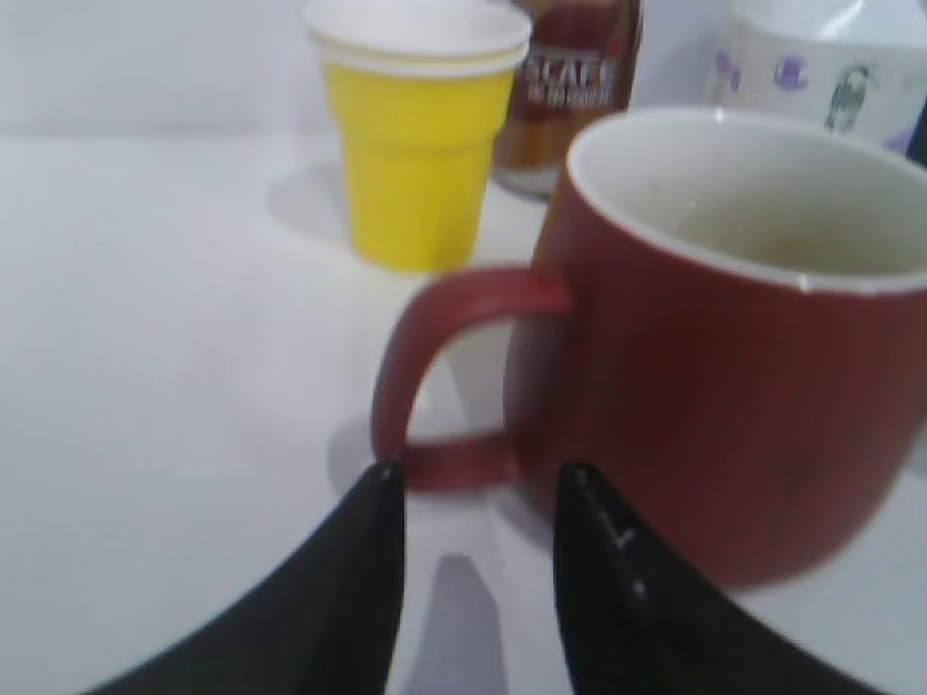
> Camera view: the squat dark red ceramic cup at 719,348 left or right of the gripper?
Right
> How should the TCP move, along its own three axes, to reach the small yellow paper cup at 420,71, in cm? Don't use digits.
Left by two centimetres / up by seven centimetres / forward by twelve centimetres
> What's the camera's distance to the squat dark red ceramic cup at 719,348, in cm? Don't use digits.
Twelve centimetres
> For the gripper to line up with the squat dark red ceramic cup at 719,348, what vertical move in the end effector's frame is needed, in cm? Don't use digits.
Up by three centimetres
